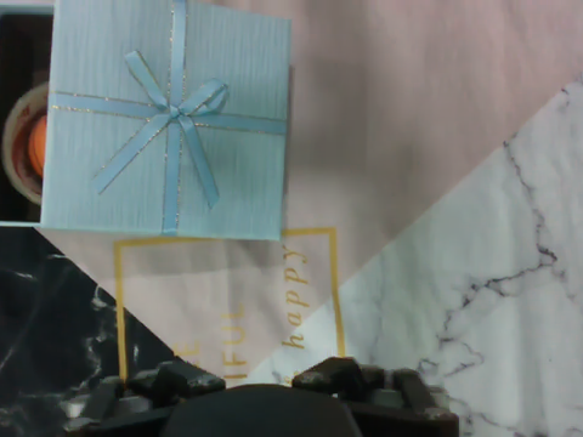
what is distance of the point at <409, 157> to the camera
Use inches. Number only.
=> 13.3
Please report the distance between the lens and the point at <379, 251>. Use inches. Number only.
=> 13.2
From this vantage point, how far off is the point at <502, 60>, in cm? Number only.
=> 34.8
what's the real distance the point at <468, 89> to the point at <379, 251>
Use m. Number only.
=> 0.115
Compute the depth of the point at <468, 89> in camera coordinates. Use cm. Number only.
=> 34.5
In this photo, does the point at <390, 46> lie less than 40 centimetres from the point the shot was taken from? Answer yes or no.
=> Yes.
